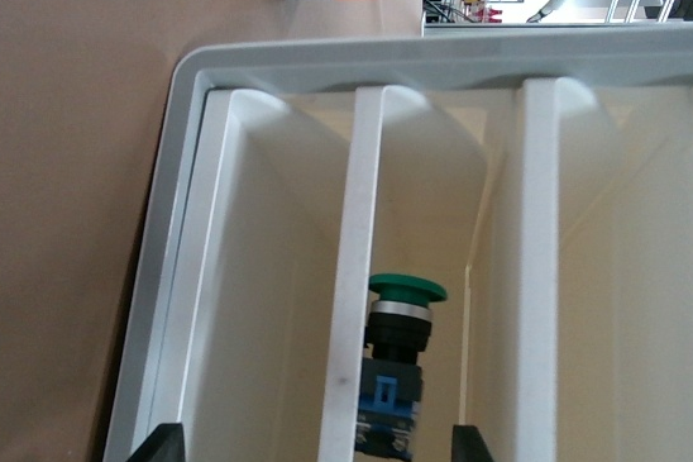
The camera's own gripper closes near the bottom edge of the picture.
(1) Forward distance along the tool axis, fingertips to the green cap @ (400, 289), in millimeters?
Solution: 57 millimeters
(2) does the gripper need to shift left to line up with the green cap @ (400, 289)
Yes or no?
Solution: No
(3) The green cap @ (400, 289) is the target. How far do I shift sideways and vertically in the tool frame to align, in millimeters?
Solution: 33 millimeters to the right / 49 millimeters up
